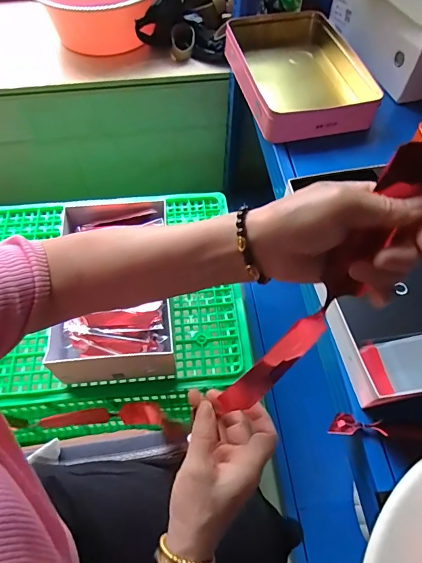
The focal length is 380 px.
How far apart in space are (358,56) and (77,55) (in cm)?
78.1

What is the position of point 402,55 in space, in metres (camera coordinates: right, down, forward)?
(0.330, -0.393, 0.660)

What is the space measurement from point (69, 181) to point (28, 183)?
144mm

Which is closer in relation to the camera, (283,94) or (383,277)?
(383,277)

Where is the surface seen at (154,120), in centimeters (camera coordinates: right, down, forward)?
(-17.5, -49.3, 115.9)

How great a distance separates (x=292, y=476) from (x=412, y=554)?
54.3 cm

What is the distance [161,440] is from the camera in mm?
555

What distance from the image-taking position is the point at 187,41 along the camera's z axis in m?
1.001

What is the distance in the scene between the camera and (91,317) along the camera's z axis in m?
0.656

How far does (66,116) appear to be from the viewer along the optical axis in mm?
1099

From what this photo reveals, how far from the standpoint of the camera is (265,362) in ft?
1.000

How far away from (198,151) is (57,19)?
0.536m

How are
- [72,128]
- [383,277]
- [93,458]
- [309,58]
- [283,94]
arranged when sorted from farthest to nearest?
[72,128]
[283,94]
[309,58]
[93,458]
[383,277]

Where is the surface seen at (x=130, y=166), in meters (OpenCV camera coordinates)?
(-0.286, -0.409, 1.346)

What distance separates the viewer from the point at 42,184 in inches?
53.86

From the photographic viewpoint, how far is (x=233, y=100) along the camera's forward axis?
3.424ft

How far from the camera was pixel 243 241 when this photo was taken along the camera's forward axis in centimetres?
26.2

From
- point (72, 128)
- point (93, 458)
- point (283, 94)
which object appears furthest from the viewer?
point (72, 128)

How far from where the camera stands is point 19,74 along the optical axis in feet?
4.167

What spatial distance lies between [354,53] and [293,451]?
0.879 metres

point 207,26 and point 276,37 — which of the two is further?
point 207,26

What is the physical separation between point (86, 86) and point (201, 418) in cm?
97.1

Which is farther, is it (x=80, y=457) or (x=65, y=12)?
(x=65, y=12)
